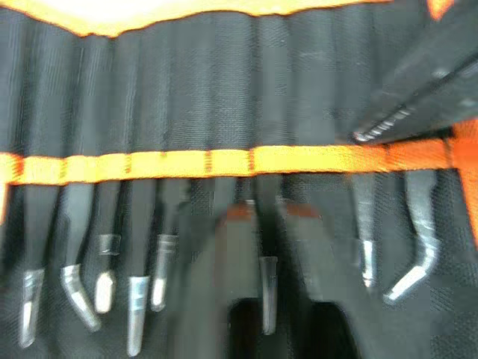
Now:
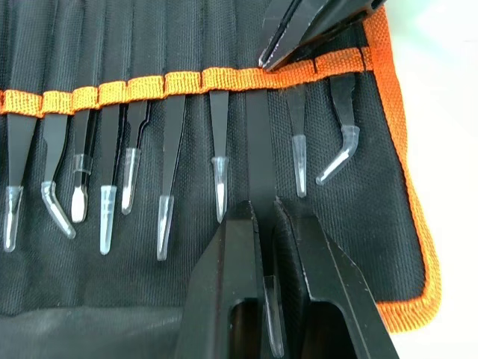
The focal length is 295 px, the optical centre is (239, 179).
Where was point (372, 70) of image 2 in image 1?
[457, 168]
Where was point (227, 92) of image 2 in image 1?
[280, 176]
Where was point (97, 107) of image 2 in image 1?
[127, 178]
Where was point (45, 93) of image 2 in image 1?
[68, 158]
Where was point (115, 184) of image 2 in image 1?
[146, 274]
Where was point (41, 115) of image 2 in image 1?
[63, 184]
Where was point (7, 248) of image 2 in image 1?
[23, 343]
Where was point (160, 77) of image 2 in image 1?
[202, 152]
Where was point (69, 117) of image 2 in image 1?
[94, 186]
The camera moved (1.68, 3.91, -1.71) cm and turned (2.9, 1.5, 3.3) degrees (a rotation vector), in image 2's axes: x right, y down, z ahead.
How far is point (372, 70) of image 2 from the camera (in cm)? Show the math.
In image 1: (457, 168)
Lens distortion: small
Without the rotation = (457, 168) rotated by (-2.9, -1.5, -3.3) degrees = (444, 171)
Parallax in y = 171 - 70 = 101 px
Pixels from centre = 171 - 179 = -8 px
Depth = (focal length * move down - pixels from centre * move ahead) / parallax = (295 * 3.91 - (-8) * (-1.71)) / 101 = (1153.45 - 13.68) / 101 = 1139.77 / 101 = 11.3 cm
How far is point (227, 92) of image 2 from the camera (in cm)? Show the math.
In image 1: (280, 176)
Lens distortion: small
Without the rotation = (280, 176) rotated by (-2.9, -1.5, -3.3) degrees = (272, 189)
Parallax in y = 189 - 92 = 97 px
Pixels from centre = 189 - 179 = 10 px
Depth = (focal length * move down - pixels from centre * move ahead) / parallax = (295 * 3.91 - 10 * (-1.71)) / 97 = (1153.45 - (-17.1)) / 97 = 1170.55 / 97 = 12.1 cm
